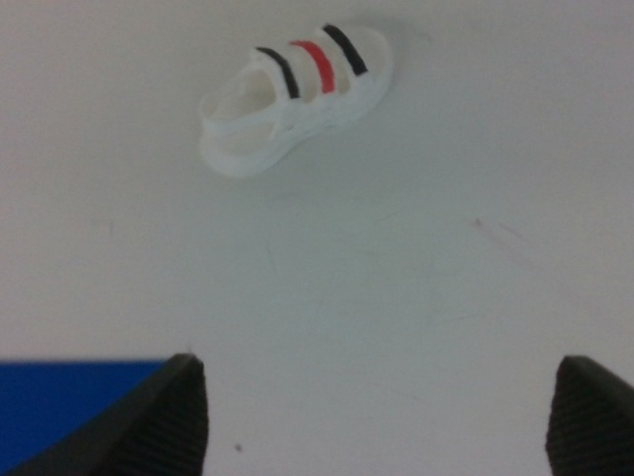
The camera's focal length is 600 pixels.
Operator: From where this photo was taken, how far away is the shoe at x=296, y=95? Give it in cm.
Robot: About 33 cm
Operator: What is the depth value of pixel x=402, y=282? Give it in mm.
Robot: About 348 mm
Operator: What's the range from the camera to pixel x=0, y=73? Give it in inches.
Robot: About 17 in
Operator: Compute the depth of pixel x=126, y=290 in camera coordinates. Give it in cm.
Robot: About 38 cm
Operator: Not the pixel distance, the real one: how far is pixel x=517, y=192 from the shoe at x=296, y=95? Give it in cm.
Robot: About 14 cm
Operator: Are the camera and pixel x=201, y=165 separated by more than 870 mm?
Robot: No
